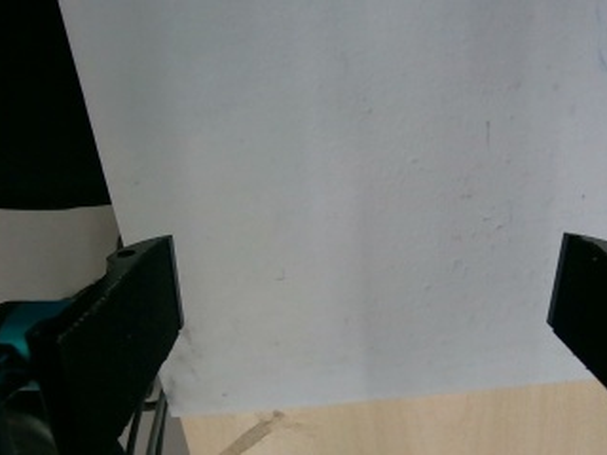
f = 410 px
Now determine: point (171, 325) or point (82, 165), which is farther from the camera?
point (82, 165)
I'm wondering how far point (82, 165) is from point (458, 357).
about 0.350 m
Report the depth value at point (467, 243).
about 0.262 m
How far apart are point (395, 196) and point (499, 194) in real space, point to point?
about 0.065 m
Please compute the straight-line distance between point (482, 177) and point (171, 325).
about 0.215 m
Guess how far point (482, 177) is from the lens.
about 0.250 m
